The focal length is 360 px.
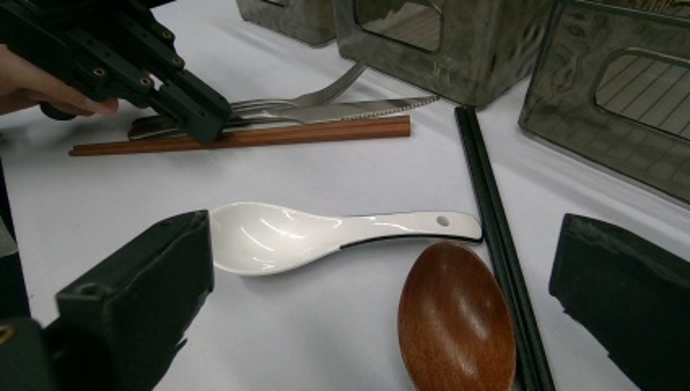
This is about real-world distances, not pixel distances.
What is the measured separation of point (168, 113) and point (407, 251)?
0.168 m

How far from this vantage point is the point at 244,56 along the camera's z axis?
34.7 cm

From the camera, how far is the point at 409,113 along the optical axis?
246 millimetres

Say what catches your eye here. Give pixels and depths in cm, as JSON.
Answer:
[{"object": "brown chopsticks", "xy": [310, 131], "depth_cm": 24.0}, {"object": "wooden spoon", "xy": [456, 318], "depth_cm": 13.7}]

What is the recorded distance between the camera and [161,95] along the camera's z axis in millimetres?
212

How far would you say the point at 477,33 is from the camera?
0.205 m

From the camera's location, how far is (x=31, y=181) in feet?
0.823

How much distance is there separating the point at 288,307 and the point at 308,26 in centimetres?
26.9

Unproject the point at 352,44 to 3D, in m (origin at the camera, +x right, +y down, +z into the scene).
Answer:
(0.006, -0.126, 0.295)

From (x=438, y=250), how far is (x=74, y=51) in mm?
216

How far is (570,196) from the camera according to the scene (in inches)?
7.05

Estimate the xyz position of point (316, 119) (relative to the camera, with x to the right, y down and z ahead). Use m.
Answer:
(-0.020, -0.054, 0.251)

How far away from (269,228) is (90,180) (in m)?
0.157

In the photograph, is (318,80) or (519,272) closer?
(519,272)

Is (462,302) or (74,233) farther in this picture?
(74,233)

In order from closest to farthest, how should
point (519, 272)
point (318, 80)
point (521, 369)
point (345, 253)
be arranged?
point (521, 369), point (519, 272), point (345, 253), point (318, 80)

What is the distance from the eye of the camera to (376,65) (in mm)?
287

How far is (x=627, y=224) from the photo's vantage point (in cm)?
16.4
